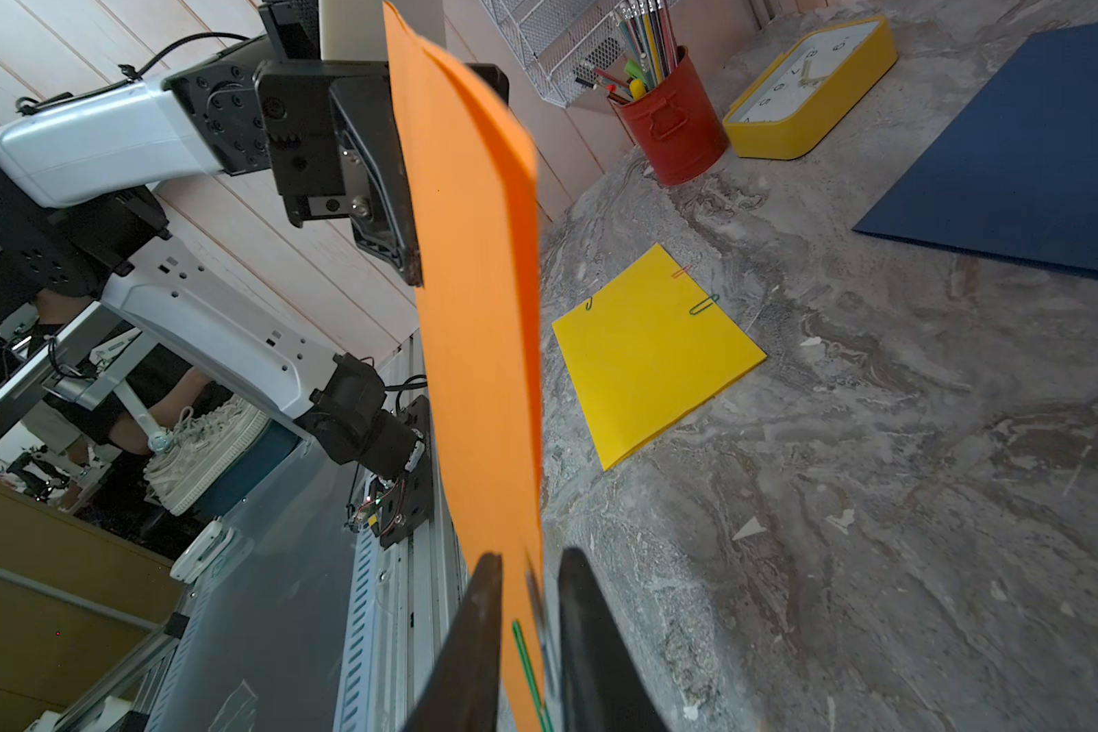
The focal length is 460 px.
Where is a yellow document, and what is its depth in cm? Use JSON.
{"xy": [654, 348], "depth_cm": 42.3}
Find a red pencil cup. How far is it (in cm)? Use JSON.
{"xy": [672, 122], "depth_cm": 53.0}
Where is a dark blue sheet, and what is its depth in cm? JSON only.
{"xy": [1070, 174], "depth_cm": 28.4}
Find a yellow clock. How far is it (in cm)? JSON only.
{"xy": [814, 83], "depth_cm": 45.0}
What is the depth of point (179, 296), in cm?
40.2
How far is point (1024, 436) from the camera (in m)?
0.224
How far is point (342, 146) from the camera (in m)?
0.175
